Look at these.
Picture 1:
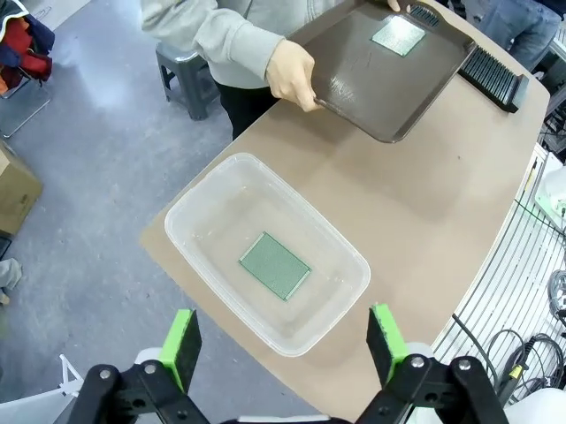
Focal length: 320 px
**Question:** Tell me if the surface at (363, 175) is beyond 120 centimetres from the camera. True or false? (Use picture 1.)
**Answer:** false

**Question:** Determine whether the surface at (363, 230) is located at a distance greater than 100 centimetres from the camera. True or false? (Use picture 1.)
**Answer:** false

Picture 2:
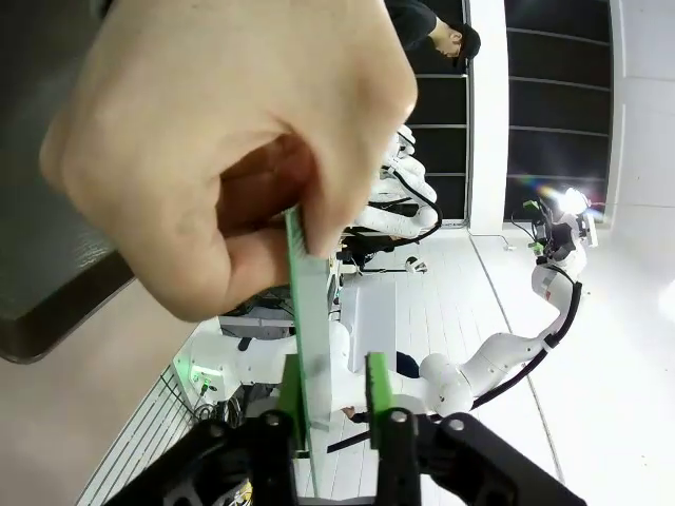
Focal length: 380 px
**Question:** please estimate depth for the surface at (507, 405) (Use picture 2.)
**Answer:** Depth: 265.4 centimetres.

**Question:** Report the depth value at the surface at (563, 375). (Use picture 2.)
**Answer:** It's about 282.6 centimetres away.

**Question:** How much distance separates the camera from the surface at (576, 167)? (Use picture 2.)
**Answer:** 542.4 centimetres.

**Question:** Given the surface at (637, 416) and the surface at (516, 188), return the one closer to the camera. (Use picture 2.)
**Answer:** The surface at (637, 416) is closest.

